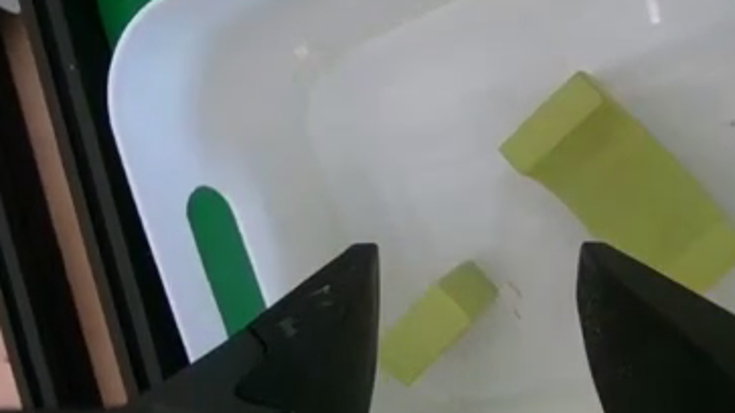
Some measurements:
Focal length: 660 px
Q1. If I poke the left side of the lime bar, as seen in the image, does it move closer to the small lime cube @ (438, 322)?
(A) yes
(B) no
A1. B

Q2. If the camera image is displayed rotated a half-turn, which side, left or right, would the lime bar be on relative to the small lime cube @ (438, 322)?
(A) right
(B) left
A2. B

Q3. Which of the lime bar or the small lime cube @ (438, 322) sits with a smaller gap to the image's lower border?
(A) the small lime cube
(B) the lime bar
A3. A

